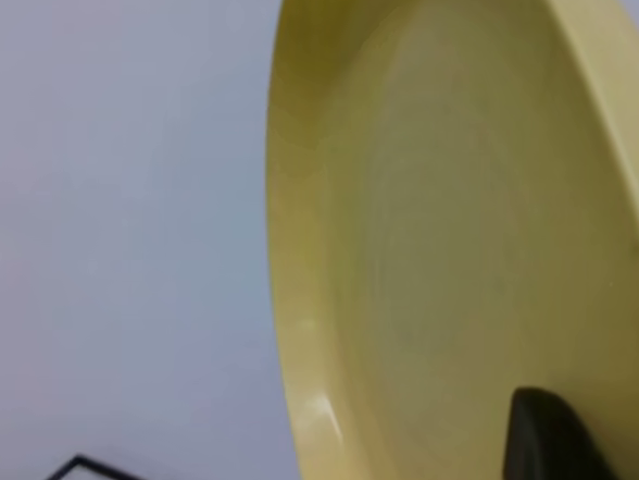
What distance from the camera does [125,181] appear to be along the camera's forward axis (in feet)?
1.663

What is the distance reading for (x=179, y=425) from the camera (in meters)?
0.537

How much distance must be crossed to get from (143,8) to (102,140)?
10.2cm

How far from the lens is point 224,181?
18.91 inches

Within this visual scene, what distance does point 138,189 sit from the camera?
0.505m

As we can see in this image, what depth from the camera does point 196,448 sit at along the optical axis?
1.769 feet

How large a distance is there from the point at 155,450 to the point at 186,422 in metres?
0.042

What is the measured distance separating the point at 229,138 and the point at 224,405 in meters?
0.209

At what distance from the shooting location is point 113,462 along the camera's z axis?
56.5 cm

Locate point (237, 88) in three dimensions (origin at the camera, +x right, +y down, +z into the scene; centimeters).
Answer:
(-5.7, -10.4, 46.3)

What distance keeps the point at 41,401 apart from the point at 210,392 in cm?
15.9

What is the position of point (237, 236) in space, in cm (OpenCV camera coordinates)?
(-6.0, -0.2, 48.6)

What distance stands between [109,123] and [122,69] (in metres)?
0.041

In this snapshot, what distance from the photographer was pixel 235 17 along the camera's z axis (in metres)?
0.461

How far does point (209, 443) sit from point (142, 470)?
2.85 inches

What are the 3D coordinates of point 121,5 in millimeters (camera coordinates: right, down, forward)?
(-144, -169, 488)

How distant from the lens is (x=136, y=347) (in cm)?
53.0

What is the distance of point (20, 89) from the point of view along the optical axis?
0.516m
